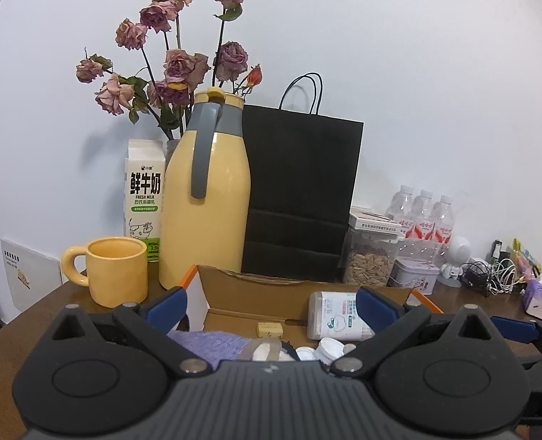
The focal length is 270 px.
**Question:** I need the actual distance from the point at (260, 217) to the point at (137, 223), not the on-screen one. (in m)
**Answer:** That's roughly 0.237 m.

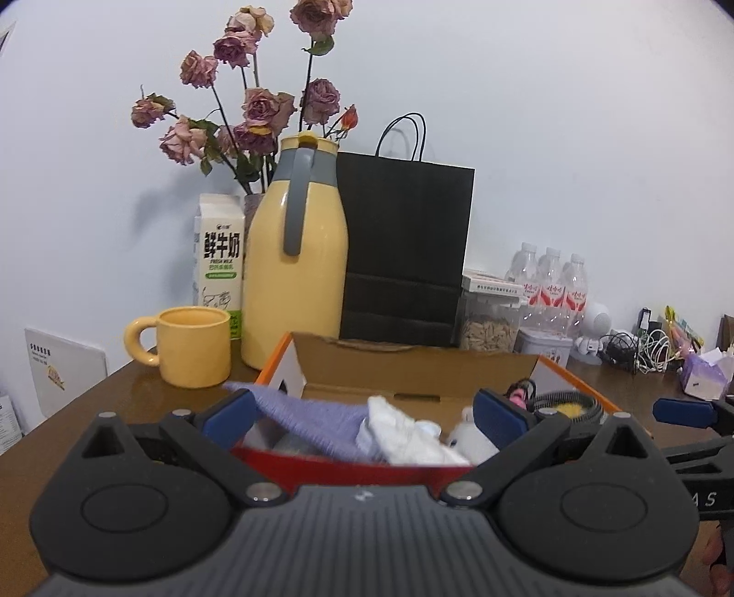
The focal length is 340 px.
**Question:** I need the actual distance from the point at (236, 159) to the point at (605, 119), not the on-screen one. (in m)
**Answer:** That's roughly 0.832 m.

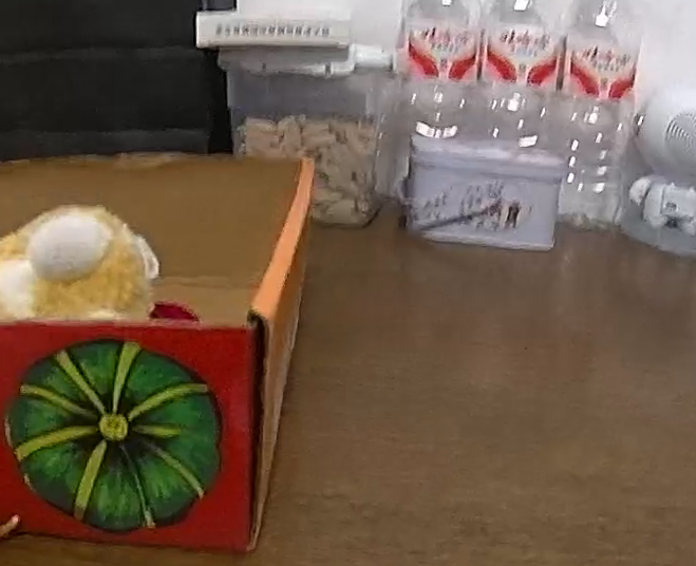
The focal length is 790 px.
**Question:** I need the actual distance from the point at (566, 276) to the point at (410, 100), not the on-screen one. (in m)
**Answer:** That's roughly 0.193 m.

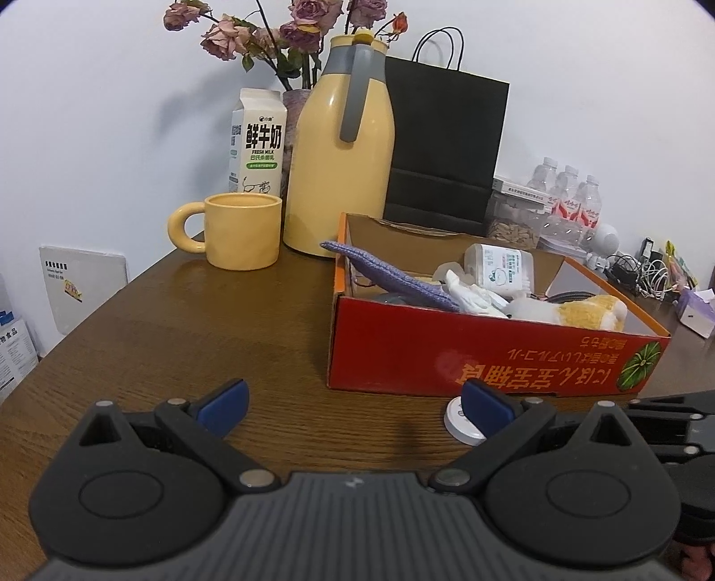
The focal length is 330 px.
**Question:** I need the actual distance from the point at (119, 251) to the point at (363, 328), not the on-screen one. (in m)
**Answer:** That's roughly 0.838 m.

